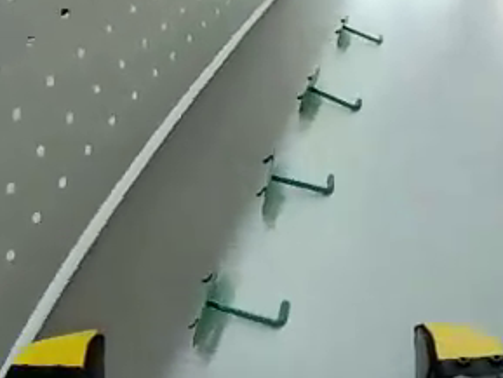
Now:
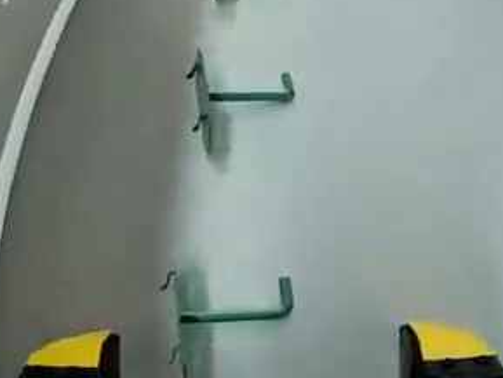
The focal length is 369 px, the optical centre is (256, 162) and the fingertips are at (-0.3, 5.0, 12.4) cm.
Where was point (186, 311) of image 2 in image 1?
[212, 299]
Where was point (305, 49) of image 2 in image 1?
[355, 161]
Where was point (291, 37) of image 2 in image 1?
[347, 151]
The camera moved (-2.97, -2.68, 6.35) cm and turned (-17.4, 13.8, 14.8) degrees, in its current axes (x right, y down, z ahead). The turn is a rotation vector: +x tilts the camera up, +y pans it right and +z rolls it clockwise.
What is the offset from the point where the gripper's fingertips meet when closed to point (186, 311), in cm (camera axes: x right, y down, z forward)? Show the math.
In image 1: (212, 299)
Lens distortion: large, but it has little effect on this depth
With the camera's turn undone = (212, 299) rotated by (17.4, -13.8, -14.8) degrees = (147, 203)
Parallax in y = 203 − 311 = -108 px
Pixels from centre = 203 − 162 = 41 px
Depth = (focal length × move down − pixels from centre × move ahead) / parallax = (369 × (-2.68) − 41 × 6.35) / (-108) = (-988.92 − 260.35) / (-108) = -1249.27 / (-108) = 11.6 cm
Right of the camera ≈ -2.4 cm
Down from the camera ≈ 5.0 cm
Offset = (right, down, depth) − fingertips = (-2.4, 5.0, 11.6) − (-0.3, 5.0, 12.4) = (-2.1, 0.0, -0.8) cm
Between the fingers? maybe
